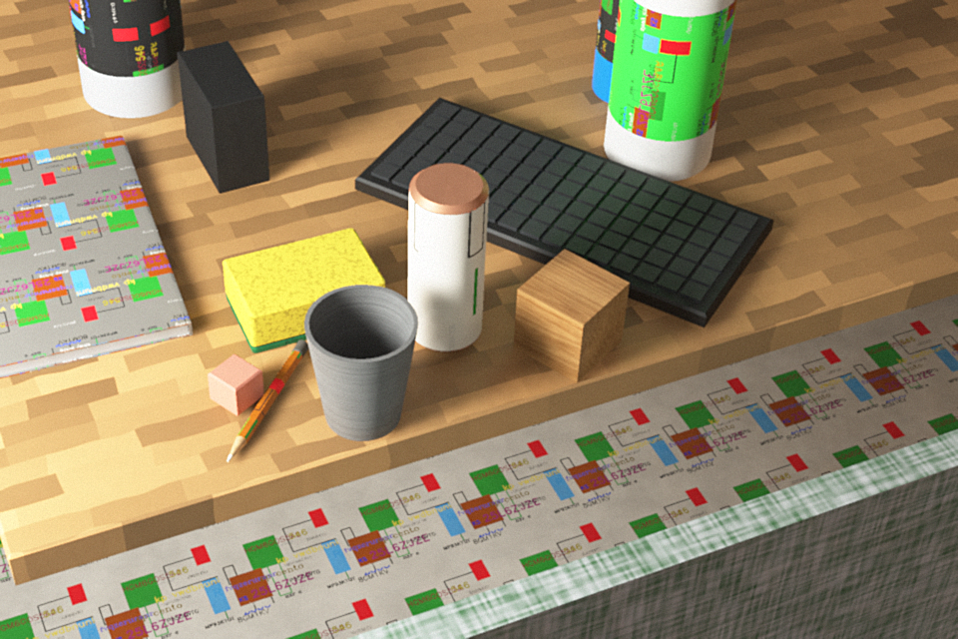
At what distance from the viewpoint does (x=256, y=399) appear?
1116 mm

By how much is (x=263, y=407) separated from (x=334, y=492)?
3.985 feet

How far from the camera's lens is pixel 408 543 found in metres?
2.240

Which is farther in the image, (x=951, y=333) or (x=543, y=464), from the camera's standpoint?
(x=951, y=333)

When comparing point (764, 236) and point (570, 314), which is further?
point (764, 236)

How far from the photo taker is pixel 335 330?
1.092 metres

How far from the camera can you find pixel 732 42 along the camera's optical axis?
4.797 ft

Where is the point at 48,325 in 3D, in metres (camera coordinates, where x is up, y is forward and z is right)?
(-0.005, 1.148, -0.303)

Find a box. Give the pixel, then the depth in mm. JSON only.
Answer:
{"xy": [224, 116], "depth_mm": 1232}

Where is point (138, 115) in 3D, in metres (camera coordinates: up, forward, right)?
(0.168, 1.347, -0.281)

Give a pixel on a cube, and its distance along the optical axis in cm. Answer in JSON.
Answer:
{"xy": [236, 384], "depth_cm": 109.3}

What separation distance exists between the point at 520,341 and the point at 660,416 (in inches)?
51.34

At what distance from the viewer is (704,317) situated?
1.179 meters

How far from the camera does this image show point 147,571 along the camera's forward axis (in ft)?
7.182

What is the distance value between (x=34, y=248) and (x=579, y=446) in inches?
50.78

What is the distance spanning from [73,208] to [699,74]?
19.19 inches

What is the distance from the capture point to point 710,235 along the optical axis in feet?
4.063

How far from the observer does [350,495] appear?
7.542 feet

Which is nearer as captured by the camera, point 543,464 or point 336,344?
point 336,344
